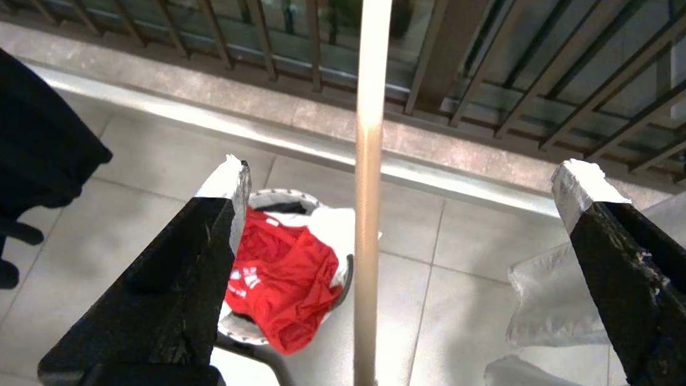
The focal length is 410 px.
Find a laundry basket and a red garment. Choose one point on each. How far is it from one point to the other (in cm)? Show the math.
Laundry basket: at (237, 326), depth: about 95.0 cm
Red garment: at (279, 292), depth: about 91.3 cm
Difference across the image: about 14.0 cm
Depth difference = 95.0 - 91.3 = 3.7 cm
Straight-line distance = sqrt(difference across the image^2 + depth difference^2) = sqrt(14.0^2 + 3.7^2) = 14.5 cm
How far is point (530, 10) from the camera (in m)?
0.733
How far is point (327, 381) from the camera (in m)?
1.182
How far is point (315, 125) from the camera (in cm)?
113.7
